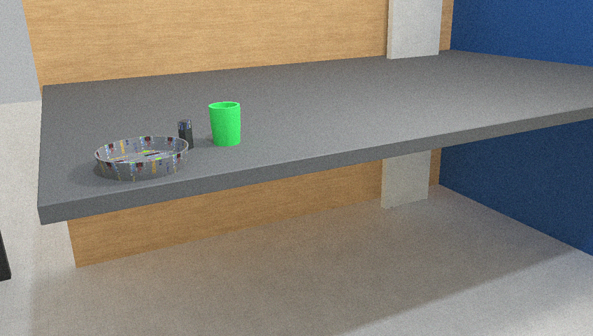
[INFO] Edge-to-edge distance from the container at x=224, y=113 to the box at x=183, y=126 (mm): 35 mm
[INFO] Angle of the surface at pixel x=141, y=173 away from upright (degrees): 13°
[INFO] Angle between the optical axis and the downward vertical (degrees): 70°
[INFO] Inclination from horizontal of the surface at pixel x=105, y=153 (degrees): 78°
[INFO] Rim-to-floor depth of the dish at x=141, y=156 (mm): 23 mm
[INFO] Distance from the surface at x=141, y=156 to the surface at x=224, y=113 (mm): 158 mm
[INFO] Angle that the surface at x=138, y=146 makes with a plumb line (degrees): 12°
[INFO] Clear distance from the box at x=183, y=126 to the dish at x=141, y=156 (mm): 20 mm
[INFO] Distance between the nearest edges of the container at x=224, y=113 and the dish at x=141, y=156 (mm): 72 mm
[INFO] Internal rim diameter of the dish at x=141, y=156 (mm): 139 mm
